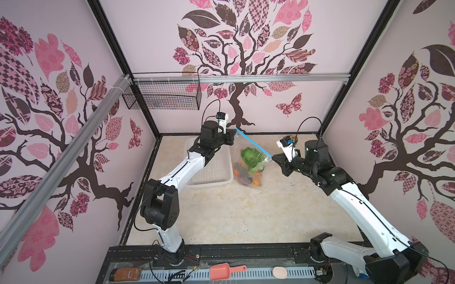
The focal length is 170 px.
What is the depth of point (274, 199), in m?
0.935
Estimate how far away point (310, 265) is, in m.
0.744
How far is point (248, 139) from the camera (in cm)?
80.2
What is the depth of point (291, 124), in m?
1.232
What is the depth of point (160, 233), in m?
0.547
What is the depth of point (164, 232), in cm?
53.5
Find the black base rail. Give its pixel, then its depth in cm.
(302, 256), 74.8 cm
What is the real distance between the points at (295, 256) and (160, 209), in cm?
62.6
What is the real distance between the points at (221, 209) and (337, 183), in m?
0.586
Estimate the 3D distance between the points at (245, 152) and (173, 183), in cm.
41.8
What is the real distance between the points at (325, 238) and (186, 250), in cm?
58.2
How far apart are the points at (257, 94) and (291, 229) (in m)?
0.775
